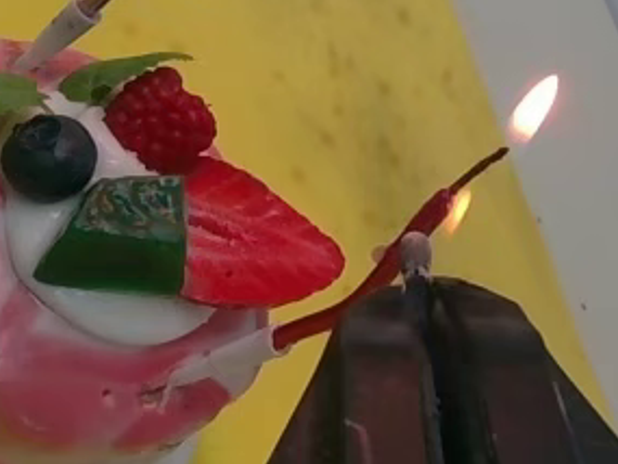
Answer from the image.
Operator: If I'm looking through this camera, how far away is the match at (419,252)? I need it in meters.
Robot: Depth: 0.121 m.
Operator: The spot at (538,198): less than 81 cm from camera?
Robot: yes
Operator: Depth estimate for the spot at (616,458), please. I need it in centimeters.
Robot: It's about 6.8 cm away.
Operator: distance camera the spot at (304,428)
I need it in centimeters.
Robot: 7.4 cm, roughly.
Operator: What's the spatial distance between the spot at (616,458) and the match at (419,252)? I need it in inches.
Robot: They're about 2.2 in apart.
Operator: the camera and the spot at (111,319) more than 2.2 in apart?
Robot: yes
